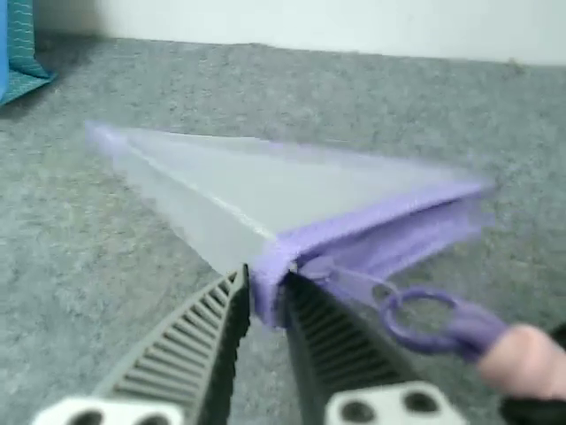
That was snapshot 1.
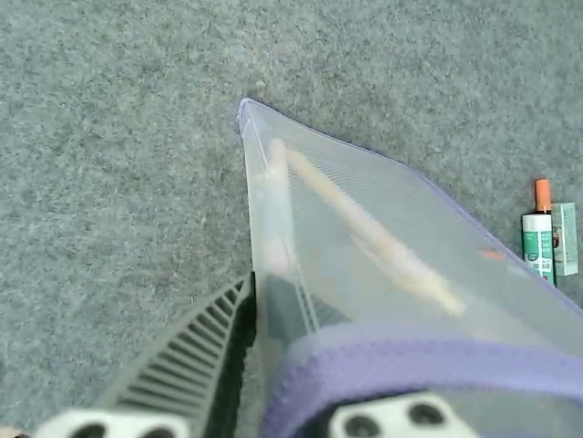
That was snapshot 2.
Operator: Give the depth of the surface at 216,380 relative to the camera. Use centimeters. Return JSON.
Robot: {"answer_cm": 8.9}
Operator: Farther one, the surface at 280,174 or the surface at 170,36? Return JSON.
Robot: {"answer": "surface at 170,36"}
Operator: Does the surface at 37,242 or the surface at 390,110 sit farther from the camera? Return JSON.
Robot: {"answer": "surface at 390,110"}
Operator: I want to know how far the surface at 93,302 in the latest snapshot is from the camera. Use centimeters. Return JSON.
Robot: {"answer_cm": 23.5}
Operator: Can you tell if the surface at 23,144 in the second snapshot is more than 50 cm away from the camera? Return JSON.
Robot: {"answer": false}
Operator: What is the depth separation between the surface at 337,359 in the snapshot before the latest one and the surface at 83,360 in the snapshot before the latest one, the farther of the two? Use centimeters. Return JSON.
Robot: {"answer_cm": 13.1}
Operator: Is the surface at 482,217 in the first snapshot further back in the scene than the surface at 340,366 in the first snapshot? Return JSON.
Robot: {"answer": true}
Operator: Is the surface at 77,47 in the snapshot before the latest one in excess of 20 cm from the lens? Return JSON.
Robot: {"answer": true}
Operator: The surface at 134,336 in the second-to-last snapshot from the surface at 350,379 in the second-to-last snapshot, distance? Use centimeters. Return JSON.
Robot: {"answer_cm": 18.1}
